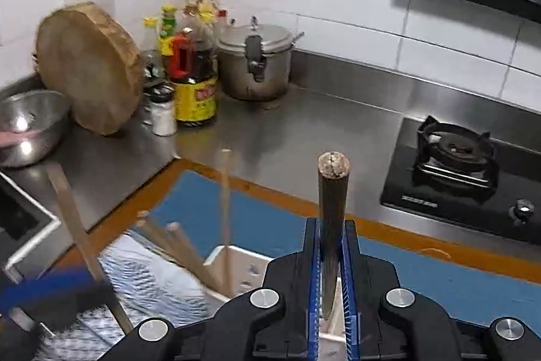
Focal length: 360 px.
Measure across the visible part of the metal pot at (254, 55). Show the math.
Real span ~ 22.1 cm
Opposite edges: (243, 99), (263, 24)
Span in pixels = sqrt((263 - 243)**2 + (99 - 24)**2) = 78 px
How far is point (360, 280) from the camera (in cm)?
8.9
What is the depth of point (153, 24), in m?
0.78
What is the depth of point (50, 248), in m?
0.44
